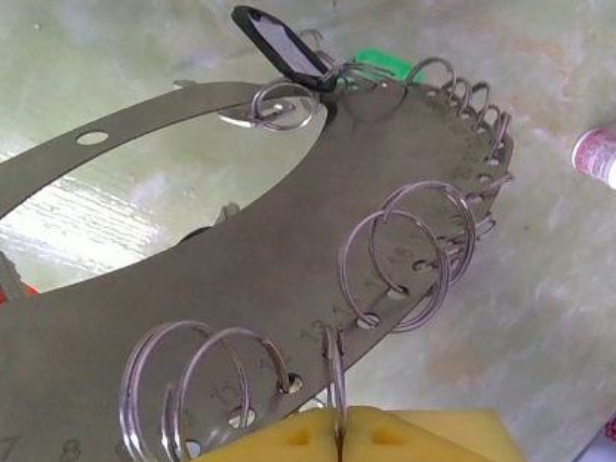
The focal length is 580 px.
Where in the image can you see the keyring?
(131, 400)

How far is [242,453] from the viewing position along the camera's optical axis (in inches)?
2.97

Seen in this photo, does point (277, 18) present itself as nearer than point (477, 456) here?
No

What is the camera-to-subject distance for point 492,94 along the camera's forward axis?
1.001 ft

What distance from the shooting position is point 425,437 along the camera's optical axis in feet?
0.260

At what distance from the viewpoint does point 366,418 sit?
8.6 centimetres

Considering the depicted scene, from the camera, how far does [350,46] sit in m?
0.254

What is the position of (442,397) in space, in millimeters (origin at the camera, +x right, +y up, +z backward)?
(100, -125, -432)

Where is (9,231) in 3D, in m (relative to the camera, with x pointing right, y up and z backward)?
(-0.115, 0.000, -0.228)

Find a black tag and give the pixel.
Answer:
(277, 48)

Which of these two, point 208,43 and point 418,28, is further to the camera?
point 418,28

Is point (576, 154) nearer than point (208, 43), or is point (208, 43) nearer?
point (208, 43)

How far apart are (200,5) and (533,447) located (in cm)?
52.1

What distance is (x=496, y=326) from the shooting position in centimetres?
41.8

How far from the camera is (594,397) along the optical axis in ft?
1.847

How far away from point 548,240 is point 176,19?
29.2 cm

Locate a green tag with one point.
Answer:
(378, 61)

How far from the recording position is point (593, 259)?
434 millimetres

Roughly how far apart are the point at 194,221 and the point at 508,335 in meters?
0.275
